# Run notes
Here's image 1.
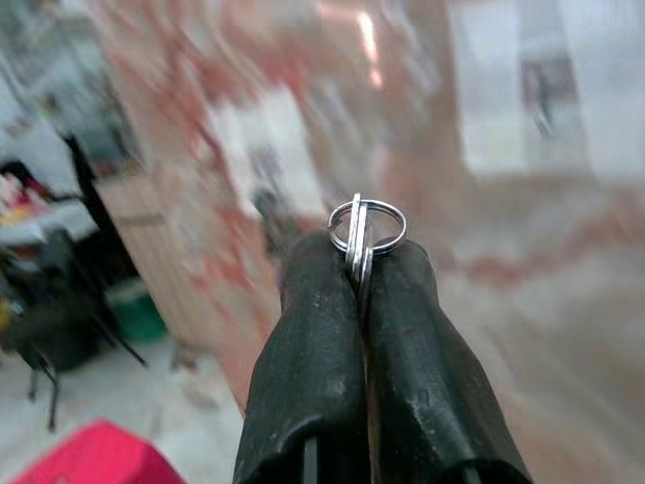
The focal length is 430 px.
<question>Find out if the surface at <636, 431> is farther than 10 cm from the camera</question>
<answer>yes</answer>
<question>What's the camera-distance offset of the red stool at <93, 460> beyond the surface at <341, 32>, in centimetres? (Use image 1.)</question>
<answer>52.0</answer>
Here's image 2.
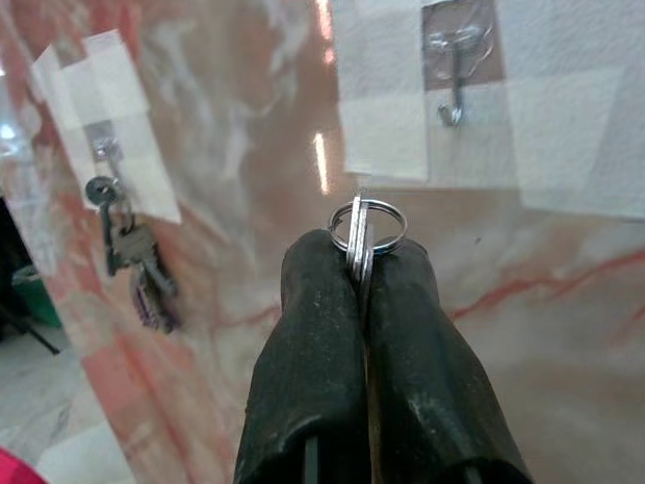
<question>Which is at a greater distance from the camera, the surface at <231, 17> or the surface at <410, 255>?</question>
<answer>surface at <231, 17></answer>
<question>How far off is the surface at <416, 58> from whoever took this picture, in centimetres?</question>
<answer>13.7</answer>
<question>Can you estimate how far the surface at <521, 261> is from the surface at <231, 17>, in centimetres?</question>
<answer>14.9</answer>
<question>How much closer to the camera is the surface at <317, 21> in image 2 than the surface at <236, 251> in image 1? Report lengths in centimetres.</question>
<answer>27.5</answer>
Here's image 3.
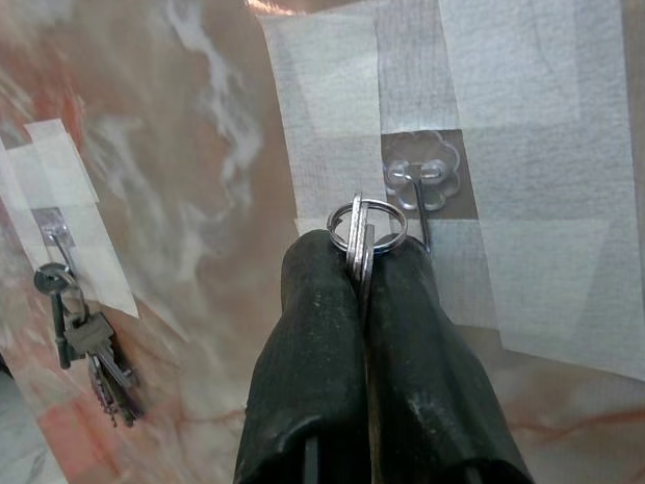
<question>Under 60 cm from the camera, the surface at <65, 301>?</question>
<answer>yes</answer>
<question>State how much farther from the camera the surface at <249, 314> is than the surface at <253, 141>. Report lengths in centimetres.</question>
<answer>3.5</answer>
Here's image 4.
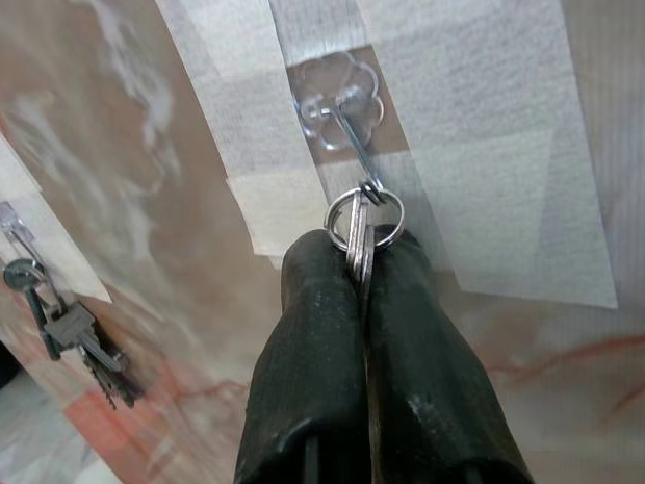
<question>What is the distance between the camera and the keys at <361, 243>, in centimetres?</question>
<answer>9.7</answer>
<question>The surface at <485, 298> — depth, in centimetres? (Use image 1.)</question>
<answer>27.2</answer>
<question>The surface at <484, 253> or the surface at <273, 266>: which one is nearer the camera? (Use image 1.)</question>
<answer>surface at <484, 253></answer>
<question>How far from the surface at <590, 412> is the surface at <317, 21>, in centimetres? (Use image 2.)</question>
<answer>17.7</answer>
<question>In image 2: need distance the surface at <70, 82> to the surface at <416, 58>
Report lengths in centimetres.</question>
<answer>21.9</answer>
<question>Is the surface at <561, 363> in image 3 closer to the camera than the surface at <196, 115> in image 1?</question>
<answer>yes</answer>
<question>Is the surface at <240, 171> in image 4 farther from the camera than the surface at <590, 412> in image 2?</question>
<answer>no</answer>
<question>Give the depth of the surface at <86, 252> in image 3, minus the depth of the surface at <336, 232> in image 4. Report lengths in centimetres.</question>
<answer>11.1</answer>
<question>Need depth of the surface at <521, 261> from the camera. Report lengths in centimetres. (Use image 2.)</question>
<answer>14.6</answer>
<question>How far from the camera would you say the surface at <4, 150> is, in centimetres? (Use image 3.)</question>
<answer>23.0</answer>
